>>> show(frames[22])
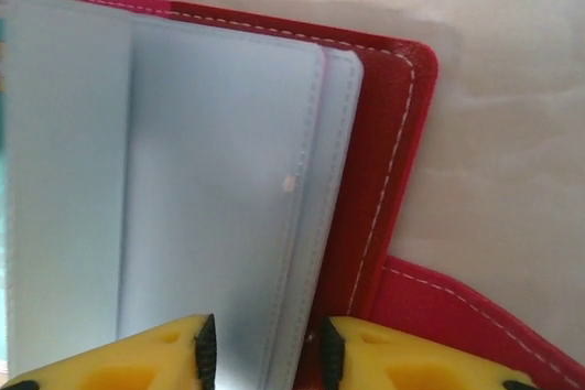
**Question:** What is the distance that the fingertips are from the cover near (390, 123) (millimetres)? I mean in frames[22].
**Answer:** 51 millimeters

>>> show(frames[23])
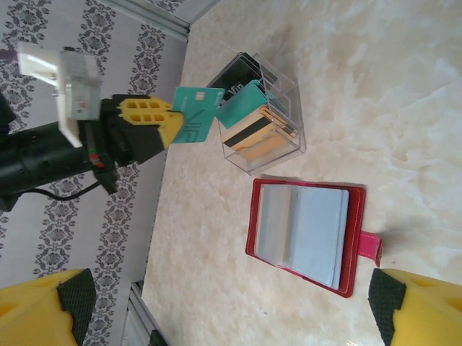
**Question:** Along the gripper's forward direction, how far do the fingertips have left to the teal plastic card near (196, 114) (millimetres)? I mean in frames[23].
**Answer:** 247 millimeters

